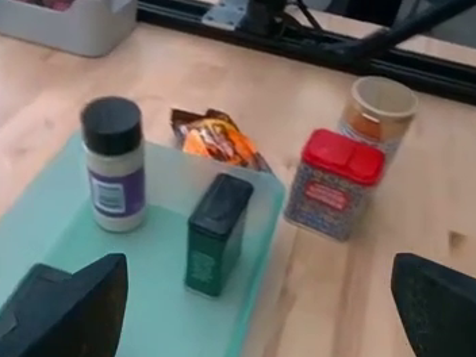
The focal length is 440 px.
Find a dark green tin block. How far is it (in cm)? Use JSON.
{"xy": [218, 230], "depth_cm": 29.4}
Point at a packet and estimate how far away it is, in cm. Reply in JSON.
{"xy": [218, 137], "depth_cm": 46.1}
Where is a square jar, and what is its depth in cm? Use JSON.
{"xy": [333, 185], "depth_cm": 36.4}
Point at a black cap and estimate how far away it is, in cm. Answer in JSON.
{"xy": [112, 126], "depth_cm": 31.0}
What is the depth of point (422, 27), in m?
0.538
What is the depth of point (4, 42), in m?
0.583
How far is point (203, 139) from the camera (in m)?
0.454
